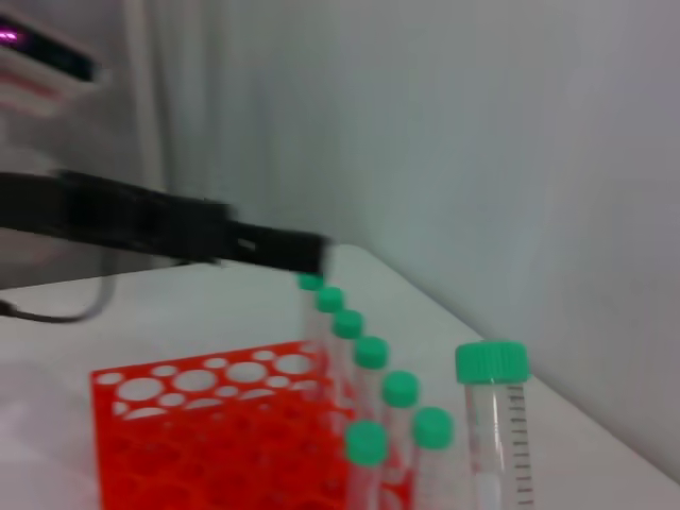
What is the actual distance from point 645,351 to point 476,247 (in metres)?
0.181

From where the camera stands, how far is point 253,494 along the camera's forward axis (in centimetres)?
37.0

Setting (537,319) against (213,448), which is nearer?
(213,448)

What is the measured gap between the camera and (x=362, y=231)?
30.24 inches

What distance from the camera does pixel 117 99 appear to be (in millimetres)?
1093

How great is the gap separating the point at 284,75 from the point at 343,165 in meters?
0.185

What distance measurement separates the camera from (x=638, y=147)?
443mm

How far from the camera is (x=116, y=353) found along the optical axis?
1.700 ft

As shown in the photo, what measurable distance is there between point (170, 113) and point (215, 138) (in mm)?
92

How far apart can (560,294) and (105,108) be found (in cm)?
85.8

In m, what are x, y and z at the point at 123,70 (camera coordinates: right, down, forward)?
(-0.371, -0.309, 1.077)

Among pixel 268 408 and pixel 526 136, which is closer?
pixel 268 408

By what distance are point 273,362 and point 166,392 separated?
7.4 cm

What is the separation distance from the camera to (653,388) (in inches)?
18.11

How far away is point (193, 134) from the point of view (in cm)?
118.2

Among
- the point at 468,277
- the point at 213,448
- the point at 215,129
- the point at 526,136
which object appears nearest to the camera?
the point at 213,448

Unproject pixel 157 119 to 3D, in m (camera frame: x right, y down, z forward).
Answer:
(-0.334, -0.242, 1.141)

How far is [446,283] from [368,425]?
35.8cm

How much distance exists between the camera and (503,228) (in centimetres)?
56.5

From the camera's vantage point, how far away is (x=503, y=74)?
0.537 metres

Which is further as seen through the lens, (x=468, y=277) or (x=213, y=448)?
(x=468, y=277)

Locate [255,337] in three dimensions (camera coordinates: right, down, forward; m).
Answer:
(-0.080, 0.070, 0.559)

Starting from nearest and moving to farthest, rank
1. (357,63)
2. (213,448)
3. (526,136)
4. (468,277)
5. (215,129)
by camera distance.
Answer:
(213,448), (526,136), (468,277), (357,63), (215,129)
